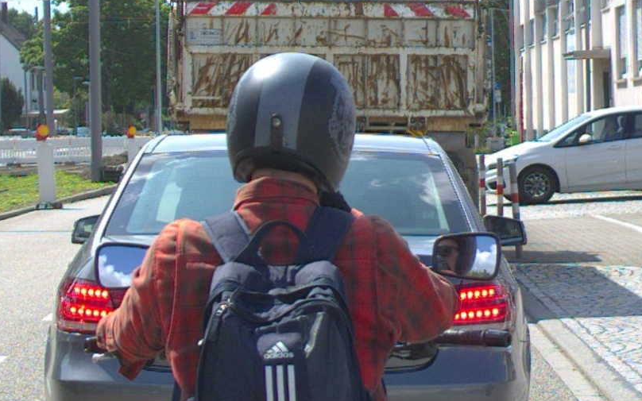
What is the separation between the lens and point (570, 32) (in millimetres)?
72162

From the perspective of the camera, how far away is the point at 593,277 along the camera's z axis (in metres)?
24.7

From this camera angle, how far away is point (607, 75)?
6360 cm

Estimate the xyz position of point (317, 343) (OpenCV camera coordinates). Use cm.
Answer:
(-1, 24, 468)

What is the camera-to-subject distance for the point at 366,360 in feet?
15.7

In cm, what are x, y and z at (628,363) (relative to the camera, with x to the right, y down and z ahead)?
(187, 99, 1658)

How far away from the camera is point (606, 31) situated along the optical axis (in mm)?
63583

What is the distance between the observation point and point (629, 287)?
23.2 meters

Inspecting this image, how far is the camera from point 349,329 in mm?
4690

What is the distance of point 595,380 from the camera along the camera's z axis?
15.9 metres

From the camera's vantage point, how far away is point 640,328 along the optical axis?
18.9 m
